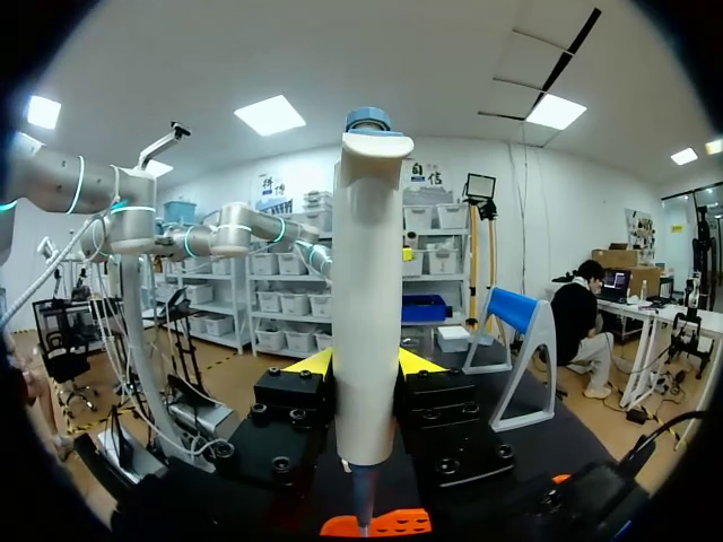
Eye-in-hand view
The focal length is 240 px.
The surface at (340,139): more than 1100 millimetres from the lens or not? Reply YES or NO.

YES

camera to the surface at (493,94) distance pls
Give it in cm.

I'd say 159.0 centimetres.

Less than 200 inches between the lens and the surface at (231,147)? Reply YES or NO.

YES

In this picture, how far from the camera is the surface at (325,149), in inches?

About 111.8 inches.

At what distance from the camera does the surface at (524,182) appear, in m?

Close to 2.421 metres.

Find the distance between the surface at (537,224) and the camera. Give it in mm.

2405 millimetres.

